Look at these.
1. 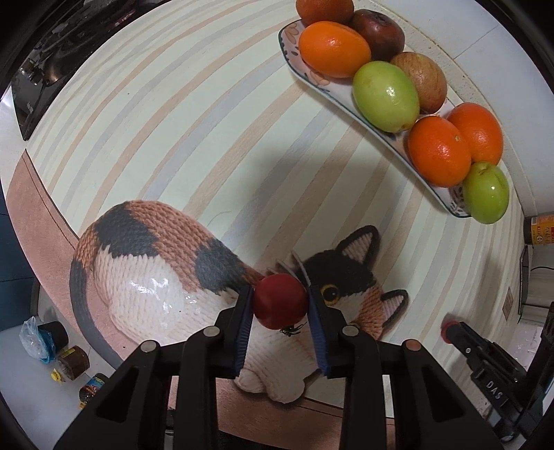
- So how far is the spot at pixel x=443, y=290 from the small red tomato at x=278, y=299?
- They're about 7.4 inches apart.
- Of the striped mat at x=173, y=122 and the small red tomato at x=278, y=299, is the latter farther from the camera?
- no
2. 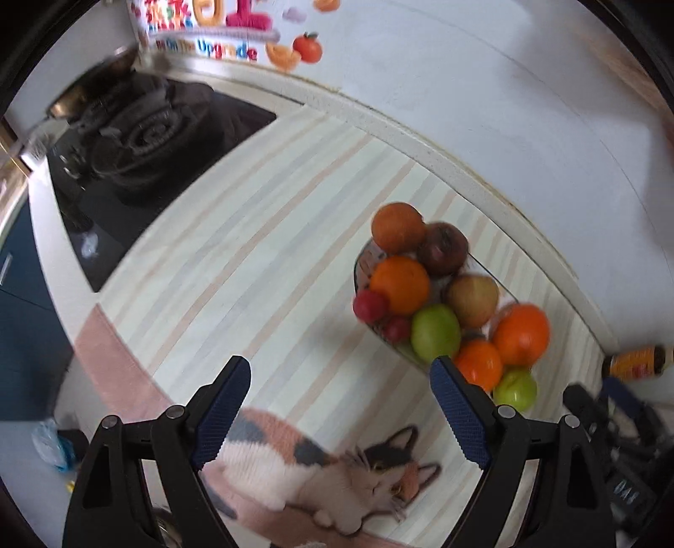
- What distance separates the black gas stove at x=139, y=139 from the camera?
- It's 11.7 inches away.
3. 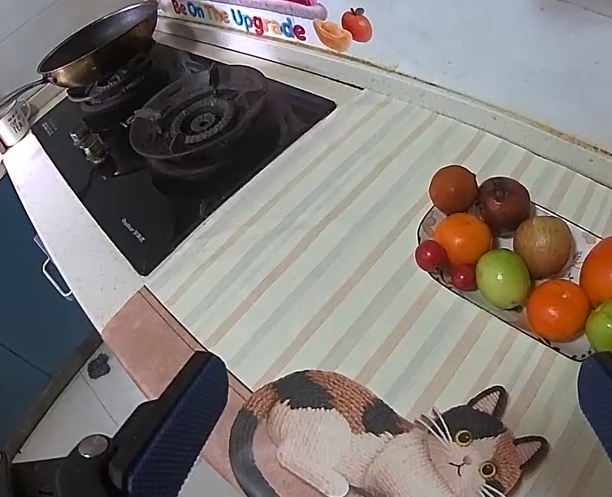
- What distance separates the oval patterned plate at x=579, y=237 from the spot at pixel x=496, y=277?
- About 5.4 inches.
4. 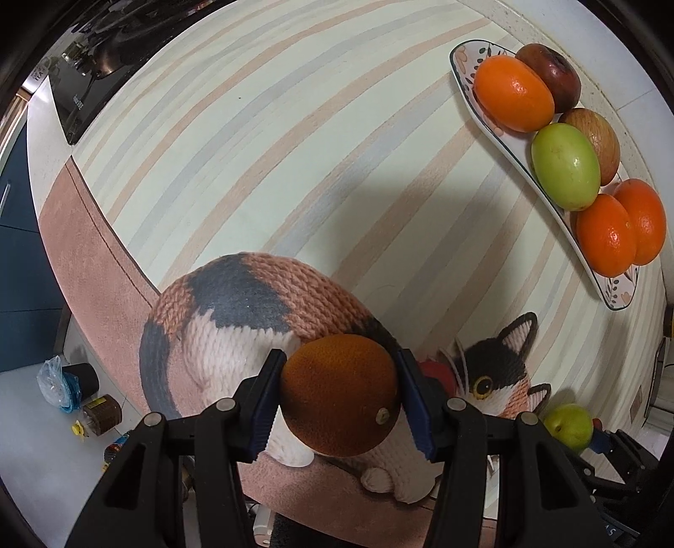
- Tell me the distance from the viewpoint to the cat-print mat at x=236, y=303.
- The cat-print mat at x=236, y=303 sits about 5.3 inches away.
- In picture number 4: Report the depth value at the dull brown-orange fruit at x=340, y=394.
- Estimated at 3.4 inches.
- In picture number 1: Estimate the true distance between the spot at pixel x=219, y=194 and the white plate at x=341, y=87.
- Looks like 5.7 inches.
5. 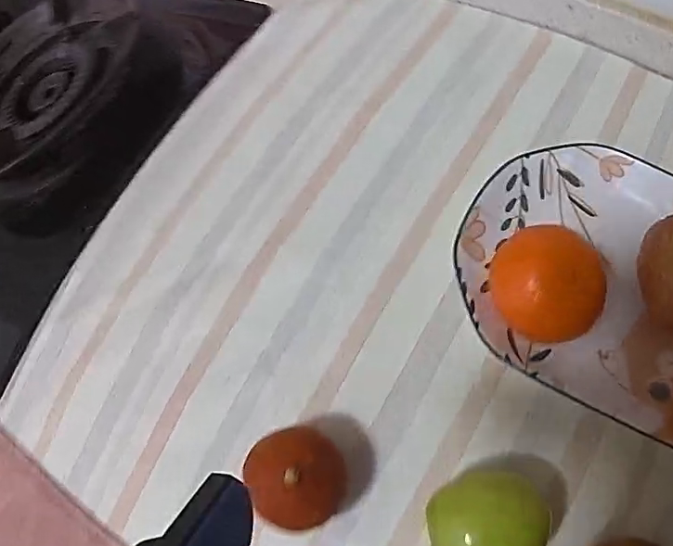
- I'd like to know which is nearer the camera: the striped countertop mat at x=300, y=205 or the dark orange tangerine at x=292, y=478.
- the dark orange tangerine
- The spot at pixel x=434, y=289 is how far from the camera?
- The camera is 13.2 inches from the spot at pixel x=434, y=289.
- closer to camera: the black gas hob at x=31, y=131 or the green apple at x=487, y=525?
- The green apple is closer to the camera.
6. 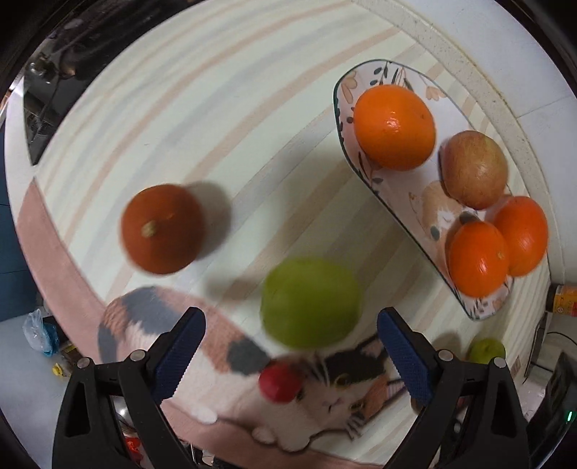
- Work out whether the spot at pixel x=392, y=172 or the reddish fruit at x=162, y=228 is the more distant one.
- It's the spot at pixel x=392, y=172.
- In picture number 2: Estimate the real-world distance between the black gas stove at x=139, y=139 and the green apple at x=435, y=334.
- I'd say 21.4 inches.
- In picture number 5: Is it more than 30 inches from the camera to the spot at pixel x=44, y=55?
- no
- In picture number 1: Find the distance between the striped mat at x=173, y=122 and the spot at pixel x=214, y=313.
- Looks like 6.0 inches.
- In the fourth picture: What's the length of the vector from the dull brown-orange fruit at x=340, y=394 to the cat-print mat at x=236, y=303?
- Straight line: 3.2 inches.
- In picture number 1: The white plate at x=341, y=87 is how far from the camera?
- I'd say 6.1 inches.
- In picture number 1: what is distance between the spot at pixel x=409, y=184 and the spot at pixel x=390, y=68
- Estimated: 4.2 inches.
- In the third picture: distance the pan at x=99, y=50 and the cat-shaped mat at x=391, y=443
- It comes to 32.6 inches.
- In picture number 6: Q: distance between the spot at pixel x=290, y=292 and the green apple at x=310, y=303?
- They're about 0.4 inches apart.
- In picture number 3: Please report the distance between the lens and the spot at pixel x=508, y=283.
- Approximately 15.0 inches.
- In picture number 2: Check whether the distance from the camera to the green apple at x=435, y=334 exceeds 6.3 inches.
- yes
